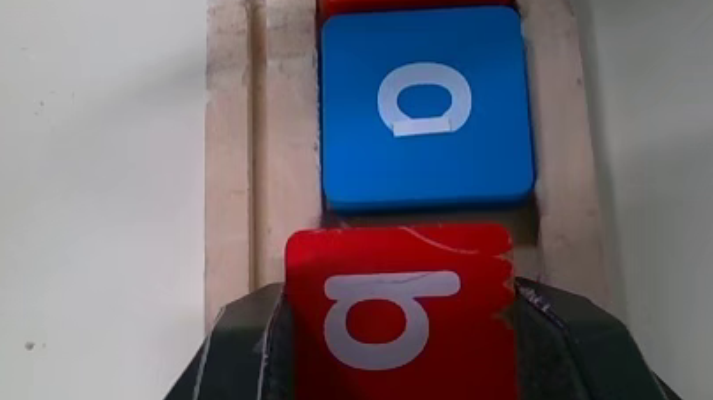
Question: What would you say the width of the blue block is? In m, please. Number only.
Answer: 0.034

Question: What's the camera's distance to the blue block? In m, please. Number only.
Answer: 0.115

